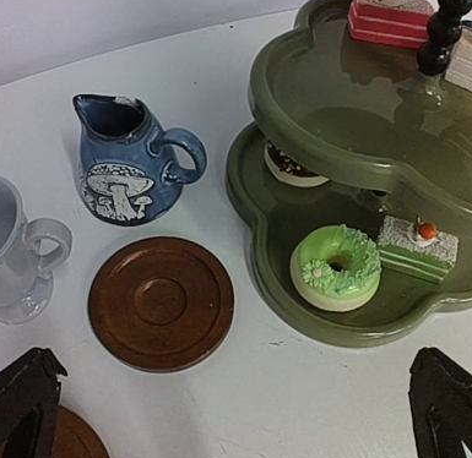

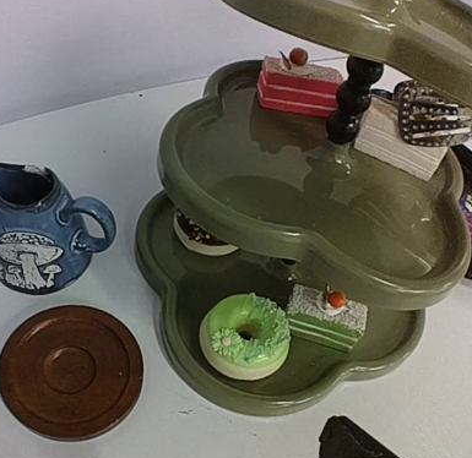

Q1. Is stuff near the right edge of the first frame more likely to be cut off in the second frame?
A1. No

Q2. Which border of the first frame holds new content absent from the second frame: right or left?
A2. Left

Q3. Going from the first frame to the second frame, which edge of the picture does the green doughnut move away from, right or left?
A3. Right

